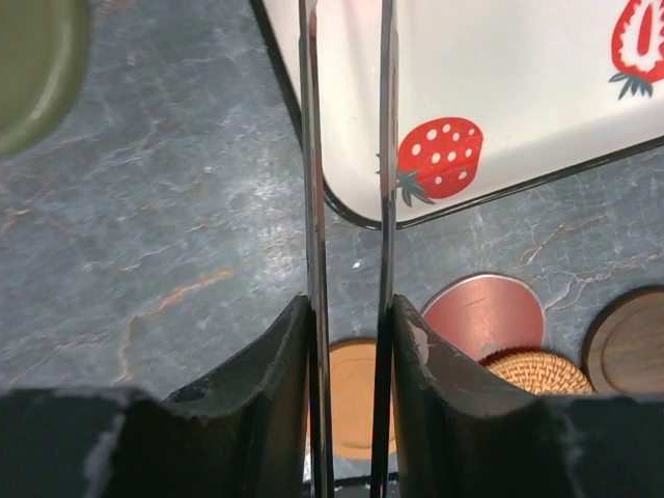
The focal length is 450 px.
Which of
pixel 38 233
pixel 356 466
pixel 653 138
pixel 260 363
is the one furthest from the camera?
pixel 356 466

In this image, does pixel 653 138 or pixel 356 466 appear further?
pixel 356 466

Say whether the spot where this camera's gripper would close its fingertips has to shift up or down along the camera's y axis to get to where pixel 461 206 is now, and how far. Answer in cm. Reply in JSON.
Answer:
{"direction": "up", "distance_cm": 4.3}

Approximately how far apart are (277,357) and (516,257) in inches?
8.91

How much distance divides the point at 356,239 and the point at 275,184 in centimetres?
5.9

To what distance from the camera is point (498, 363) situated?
28.8 cm

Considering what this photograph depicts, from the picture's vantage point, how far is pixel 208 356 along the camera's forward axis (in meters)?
0.302

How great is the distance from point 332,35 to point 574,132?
150 mm

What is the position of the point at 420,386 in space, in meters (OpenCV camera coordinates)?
(0.015, 0.024, 0.076)

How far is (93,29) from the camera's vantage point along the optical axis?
9.96 inches

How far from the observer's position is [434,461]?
0.060 metres

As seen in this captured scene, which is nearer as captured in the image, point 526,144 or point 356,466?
point 526,144

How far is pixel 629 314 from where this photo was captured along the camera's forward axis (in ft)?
0.916

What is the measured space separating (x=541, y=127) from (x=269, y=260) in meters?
0.182

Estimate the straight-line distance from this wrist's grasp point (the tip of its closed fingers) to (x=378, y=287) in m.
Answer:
0.137

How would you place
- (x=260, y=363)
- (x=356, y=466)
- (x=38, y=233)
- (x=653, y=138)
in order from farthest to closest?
(x=356, y=466) → (x=38, y=233) → (x=653, y=138) → (x=260, y=363)

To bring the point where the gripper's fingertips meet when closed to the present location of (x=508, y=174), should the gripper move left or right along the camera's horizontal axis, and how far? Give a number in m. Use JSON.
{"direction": "right", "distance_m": 0.098}

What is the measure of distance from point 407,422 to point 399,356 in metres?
0.016

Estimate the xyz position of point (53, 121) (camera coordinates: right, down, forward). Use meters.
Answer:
(-0.157, -0.072, 0.260)

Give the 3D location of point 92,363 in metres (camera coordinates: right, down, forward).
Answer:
(-0.159, 0.076, 0.305)

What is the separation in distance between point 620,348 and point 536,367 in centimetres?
5.9

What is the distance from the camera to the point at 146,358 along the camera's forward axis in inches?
11.95

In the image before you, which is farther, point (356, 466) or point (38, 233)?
point (356, 466)

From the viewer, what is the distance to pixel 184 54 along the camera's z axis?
0.255 meters

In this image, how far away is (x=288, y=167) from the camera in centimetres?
26.9

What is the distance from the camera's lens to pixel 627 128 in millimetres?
252

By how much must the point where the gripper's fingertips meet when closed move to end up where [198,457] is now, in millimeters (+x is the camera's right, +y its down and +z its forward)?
(-20, 2, -103)
